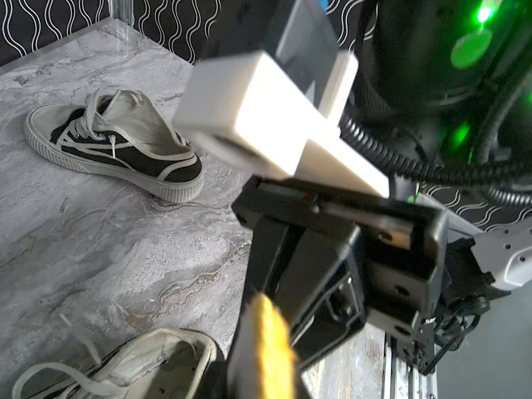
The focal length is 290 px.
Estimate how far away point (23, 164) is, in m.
0.374
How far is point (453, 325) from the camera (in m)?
0.407
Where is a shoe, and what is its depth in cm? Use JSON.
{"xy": [114, 138], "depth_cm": 34.1}
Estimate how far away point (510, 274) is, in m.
0.331
